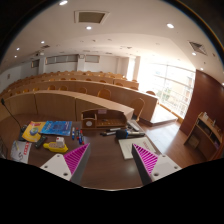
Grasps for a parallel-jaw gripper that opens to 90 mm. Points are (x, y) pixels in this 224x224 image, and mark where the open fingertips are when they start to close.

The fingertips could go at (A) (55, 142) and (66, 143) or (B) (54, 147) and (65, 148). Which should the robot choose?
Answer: A

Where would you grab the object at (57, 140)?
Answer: [[55, 142], [66, 142]]

